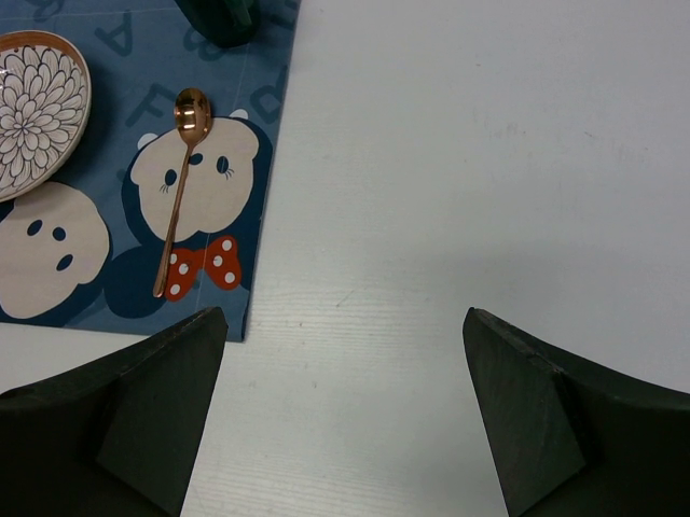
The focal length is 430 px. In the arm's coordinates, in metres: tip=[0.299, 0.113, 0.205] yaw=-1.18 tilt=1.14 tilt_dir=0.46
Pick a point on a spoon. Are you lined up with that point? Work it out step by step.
Spoon: at (179, 205)
Spot straight below the gripper: (382, 352)
Gap right in the image: about -0.190 m
Gap up in the image: about 0.140 m
Image right, in the arm's axes = (cos(yaw), sin(yaw)) = (cos(-1.18), sin(-1.18)) = (0.381, -0.925)
Image up, in the arm's axes = (-sin(yaw), cos(yaw)) = (0.925, 0.381)
Move = gap right * image right + gap up * image up = -0.190 * (0.381, -0.925) + 0.140 * (0.925, 0.381) = (0.057, 0.229) m
Goal = tip + move = (0.299, 0.113) + (0.057, 0.229) = (0.356, 0.342) m
Distance to move = sqrt(0.057^2 + 0.229^2) = 0.236 m
Lined up (within 0.02 m)? 0.236 >= 0.02, so no
